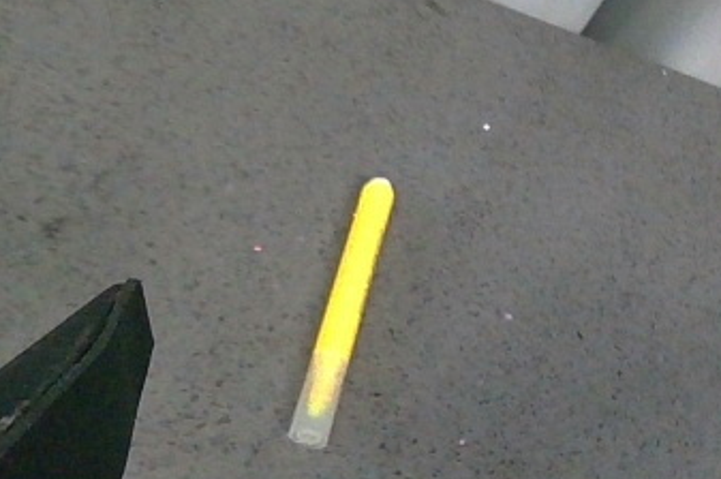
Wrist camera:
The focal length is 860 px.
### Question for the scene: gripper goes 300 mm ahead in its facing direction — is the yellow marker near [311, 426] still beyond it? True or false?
false

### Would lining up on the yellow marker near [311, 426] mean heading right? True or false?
false

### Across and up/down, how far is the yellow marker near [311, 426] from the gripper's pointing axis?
left 46 mm / down 192 mm

